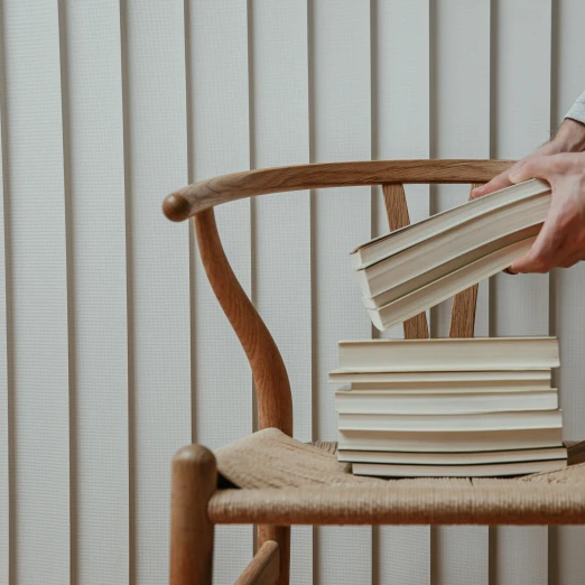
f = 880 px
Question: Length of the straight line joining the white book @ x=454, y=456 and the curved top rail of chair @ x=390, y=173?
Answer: ~0.406 metres

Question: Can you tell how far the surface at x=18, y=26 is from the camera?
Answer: ~1.221 metres

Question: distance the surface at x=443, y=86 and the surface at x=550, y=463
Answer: ~0.603 metres

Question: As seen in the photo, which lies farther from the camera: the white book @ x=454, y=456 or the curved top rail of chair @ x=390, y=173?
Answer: the curved top rail of chair

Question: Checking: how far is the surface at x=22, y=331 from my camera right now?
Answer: ~1.233 metres

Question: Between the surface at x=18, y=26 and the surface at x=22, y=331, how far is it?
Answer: ~0.426 metres

